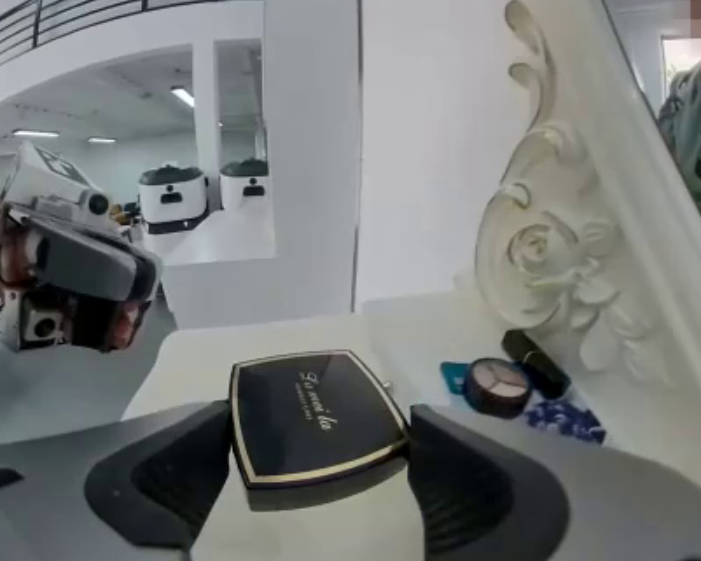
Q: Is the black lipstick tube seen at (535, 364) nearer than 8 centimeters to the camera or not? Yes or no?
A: no
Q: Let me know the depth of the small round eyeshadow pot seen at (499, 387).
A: approx. 16.7 centimeters
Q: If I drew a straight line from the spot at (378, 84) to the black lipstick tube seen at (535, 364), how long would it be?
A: approx. 65.5 centimeters
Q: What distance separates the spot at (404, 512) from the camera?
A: approx. 17.8 centimeters
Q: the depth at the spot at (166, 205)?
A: approx. 164.3 centimeters
